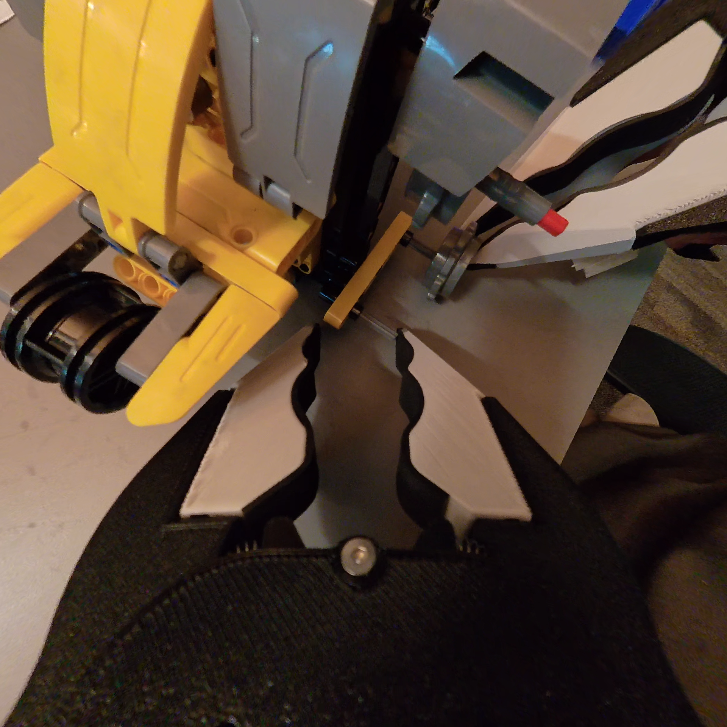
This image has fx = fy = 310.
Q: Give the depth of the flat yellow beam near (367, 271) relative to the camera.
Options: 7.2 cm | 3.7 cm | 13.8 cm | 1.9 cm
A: 13.8 cm
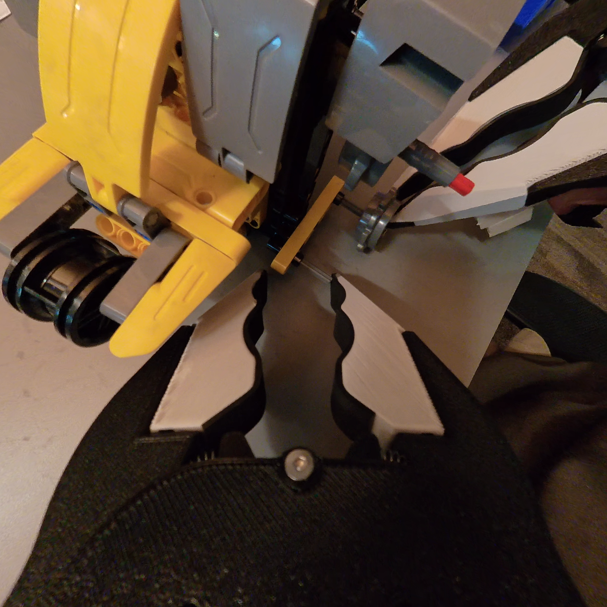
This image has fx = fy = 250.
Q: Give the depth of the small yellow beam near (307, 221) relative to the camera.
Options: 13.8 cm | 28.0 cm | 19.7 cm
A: 13.8 cm
